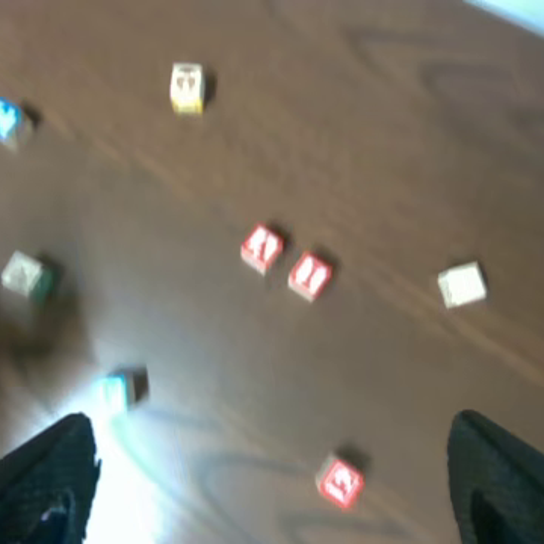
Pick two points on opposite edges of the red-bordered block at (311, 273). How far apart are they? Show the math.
Physical size ≈ 3.5 cm
Opposite edges: (299, 292), (320, 260)
Size in pixels = sqrt((320 - 299)^2 + (292 - 260)^2) = 38 px
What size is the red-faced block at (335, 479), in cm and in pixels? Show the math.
Physical size ≈ 3.8 cm
Opposite edges: (321, 470), (359, 495)
Size in pixels = sqrt((359 - 321)^2 + (495 - 470)^2) = 45 px
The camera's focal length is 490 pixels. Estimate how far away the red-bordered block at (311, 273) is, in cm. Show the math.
Distance from the camera = focal length * physical size / size in pixels = 490 * 3.5 / 38 = 45.1 cm
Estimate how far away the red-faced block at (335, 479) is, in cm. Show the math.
Distance from the camera = focal length * physical size / size in pixels = 490 * 3.8 / 45 = 41.4 cm
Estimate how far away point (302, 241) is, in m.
0.50
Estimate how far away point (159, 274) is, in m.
0.49
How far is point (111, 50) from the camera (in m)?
0.54
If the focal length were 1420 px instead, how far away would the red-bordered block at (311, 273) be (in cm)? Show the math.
Distance from the camera = focal length * physical size / size in pixels = 1420 * 3.5 / 38 = 130.8 cm
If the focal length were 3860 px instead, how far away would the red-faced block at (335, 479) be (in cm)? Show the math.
Distance from the camera = focal length * physical size / size in pixels = 3860 * 3.8 / 45 = 326.0 cm
